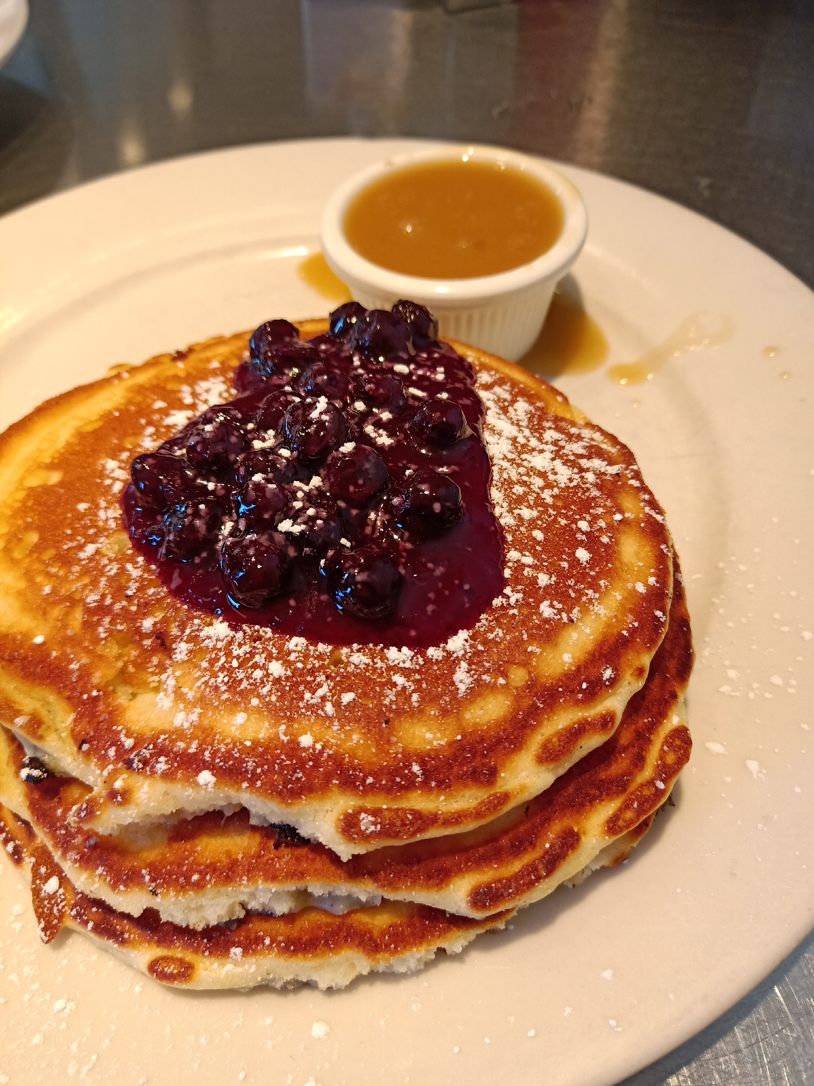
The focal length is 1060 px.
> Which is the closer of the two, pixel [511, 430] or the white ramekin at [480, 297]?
pixel [511, 430]
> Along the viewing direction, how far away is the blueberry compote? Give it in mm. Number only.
201
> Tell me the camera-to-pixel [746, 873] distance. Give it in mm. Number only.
194
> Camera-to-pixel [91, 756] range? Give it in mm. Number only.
189
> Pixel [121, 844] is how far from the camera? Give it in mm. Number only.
193
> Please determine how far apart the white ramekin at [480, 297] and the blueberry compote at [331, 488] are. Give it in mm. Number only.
95
